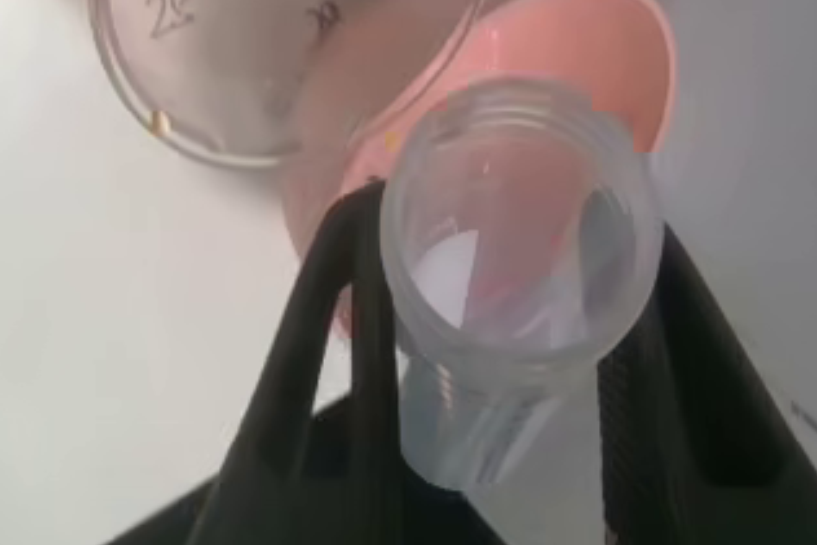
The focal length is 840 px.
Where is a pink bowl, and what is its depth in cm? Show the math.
Location: (572, 24)
Opposite edges: (301, 133), (668, 26)
Span in the image = √((668 − 301)² + (133 − 26)²) = 382 px
True span ≈ 12.7 cm
Depth = focal length × true span ÷ span in the image = 840 × 12.7 ÷ 382 = 27.9 cm
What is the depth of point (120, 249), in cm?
28.7
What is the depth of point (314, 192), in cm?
24.6
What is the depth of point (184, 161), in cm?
28.2
